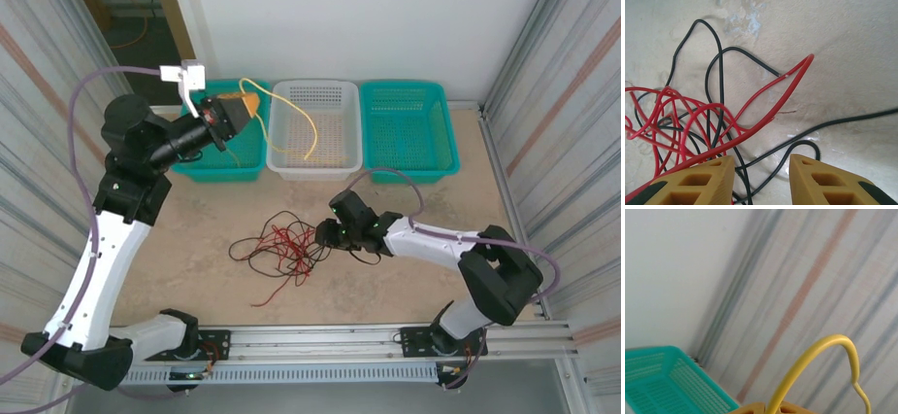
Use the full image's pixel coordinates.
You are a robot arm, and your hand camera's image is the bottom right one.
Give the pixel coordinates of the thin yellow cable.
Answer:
[813, 351]

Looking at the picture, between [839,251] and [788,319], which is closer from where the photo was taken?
[839,251]

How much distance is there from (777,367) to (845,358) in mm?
249

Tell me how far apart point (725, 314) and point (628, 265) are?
1.397 ft

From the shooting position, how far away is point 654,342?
824 millimetres

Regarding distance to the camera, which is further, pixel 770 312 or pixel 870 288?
pixel 770 312

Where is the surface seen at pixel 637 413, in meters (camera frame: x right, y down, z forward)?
(-0.278, 0.228, 0.505)

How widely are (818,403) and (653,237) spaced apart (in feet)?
2.38

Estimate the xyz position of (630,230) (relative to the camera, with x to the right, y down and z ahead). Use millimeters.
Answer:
(-310, -192, 562)

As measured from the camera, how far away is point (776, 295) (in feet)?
2.84

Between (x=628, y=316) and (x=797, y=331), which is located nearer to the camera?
(x=628, y=316)

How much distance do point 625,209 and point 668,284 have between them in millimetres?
246

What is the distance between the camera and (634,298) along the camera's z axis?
0.67 m

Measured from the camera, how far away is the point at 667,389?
749mm

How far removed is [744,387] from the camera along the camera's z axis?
933 millimetres

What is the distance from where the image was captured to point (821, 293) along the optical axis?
2.593 ft

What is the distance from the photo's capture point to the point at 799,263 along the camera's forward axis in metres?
0.83

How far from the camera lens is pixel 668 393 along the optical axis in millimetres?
734
